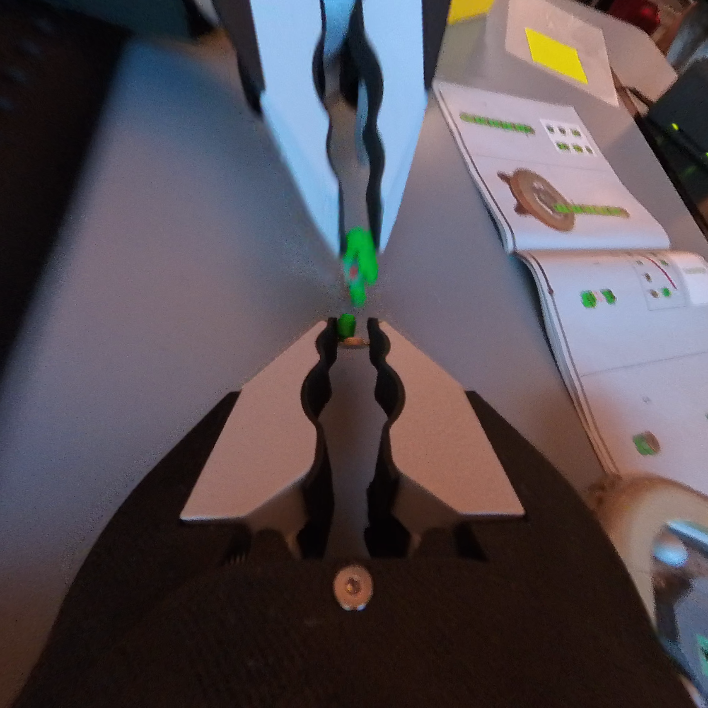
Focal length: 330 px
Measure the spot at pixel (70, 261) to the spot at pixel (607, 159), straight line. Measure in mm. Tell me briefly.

Between the spot at pixel (70, 261) and the spot at pixel (607, 159), the distance is 448 mm.

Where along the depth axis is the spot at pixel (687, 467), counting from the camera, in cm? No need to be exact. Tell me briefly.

The spot at pixel (687, 467) has a depth from the camera of 20 cm.

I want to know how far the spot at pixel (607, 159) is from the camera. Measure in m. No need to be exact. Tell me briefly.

The distance between the lens and the spot at pixel (607, 159) is 0.33 m.

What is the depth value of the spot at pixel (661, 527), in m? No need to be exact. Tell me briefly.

From the lens, the spot at pixel (661, 527) is about 0.11 m away.

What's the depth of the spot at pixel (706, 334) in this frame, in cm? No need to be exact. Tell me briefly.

The spot at pixel (706, 334) lies at roughly 25 cm from the camera.

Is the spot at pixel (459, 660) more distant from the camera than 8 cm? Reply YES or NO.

NO

